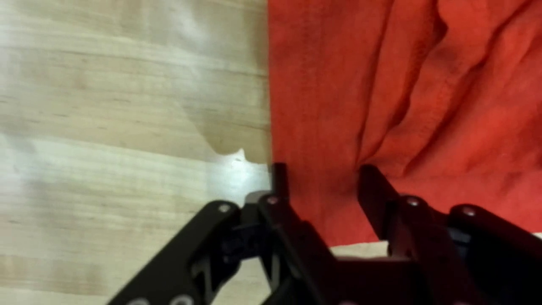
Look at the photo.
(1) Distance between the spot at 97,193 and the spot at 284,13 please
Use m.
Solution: About 0.134 m apart.
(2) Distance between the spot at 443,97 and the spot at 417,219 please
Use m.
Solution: About 0.071 m apart.
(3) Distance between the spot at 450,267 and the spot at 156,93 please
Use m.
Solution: About 0.136 m apart.
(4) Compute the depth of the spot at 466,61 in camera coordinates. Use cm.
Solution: 14.2 cm.
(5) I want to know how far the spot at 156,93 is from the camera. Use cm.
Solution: It's about 14.9 cm away.
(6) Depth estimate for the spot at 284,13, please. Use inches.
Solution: 5.4 in.
